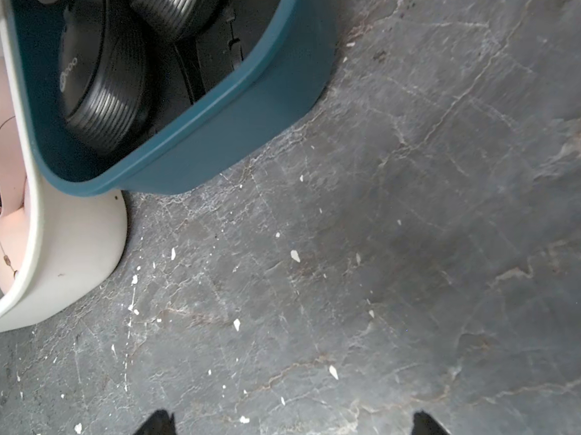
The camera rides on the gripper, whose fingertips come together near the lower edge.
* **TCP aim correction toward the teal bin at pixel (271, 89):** Left: 11 mm, up: 77 mm
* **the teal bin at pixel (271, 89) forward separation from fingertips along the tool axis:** 81 mm
